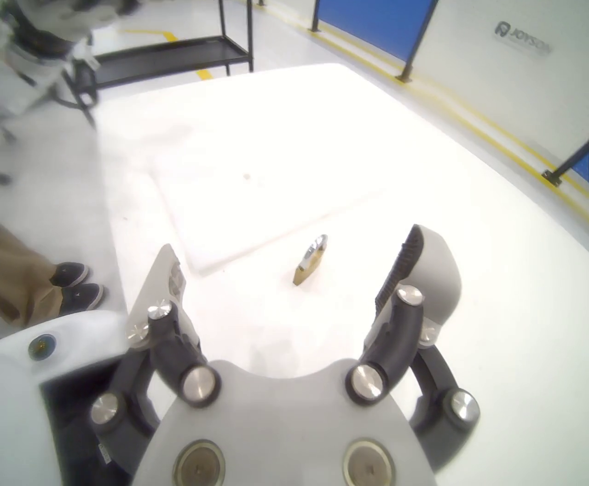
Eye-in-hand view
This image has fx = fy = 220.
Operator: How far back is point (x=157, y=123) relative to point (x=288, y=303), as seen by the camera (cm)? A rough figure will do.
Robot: approx. 14 cm
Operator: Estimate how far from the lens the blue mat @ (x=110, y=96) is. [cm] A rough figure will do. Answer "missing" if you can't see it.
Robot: missing
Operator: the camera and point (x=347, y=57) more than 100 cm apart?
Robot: yes
